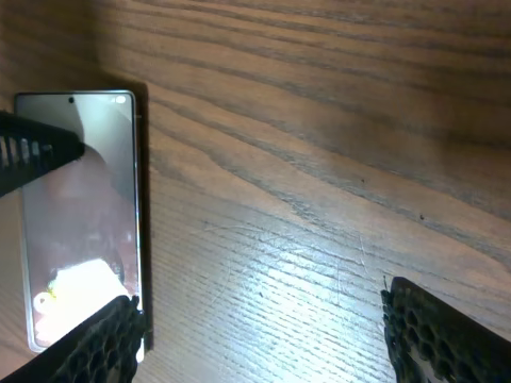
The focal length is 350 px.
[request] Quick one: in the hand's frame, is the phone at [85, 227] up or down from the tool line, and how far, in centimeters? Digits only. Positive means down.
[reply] 4
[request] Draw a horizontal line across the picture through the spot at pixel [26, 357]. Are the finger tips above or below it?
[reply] Above
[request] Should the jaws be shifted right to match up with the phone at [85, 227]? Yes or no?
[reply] No
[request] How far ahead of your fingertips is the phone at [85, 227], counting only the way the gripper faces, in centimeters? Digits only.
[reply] 11
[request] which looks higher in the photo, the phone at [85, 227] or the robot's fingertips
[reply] The phone at [85, 227]
